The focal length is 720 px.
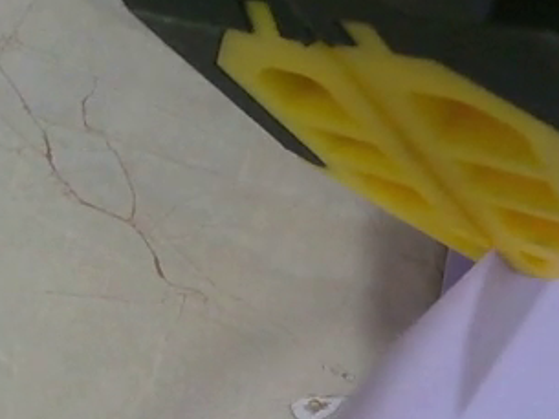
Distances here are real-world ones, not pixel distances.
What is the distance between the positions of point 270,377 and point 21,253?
1.93 inches

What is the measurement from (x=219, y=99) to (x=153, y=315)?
1.73 inches

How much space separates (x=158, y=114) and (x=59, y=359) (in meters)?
0.05

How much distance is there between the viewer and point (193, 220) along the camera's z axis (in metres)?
0.14

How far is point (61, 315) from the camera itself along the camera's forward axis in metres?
0.12

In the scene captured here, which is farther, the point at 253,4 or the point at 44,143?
the point at 44,143

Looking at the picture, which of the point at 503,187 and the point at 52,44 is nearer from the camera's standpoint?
the point at 503,187

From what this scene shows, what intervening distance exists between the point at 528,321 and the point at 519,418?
0.02 meters

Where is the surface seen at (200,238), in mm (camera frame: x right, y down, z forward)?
(-14, 6, 135)

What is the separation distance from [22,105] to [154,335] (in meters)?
0.05

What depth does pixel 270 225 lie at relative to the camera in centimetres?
13.9

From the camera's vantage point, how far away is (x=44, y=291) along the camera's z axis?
0.13 m

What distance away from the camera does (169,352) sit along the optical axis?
12.8cm

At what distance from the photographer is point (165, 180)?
0.447 ft

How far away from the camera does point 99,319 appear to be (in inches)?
4.99

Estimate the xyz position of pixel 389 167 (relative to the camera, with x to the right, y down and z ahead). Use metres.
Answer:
(0.013, -0.005, 0.083)

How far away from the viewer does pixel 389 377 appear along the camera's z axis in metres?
0.14

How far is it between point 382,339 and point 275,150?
42mm

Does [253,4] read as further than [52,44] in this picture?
No

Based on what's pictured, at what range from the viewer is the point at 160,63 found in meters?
0.14

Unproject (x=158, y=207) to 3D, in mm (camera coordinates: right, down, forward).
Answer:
(-22, 0, 134)
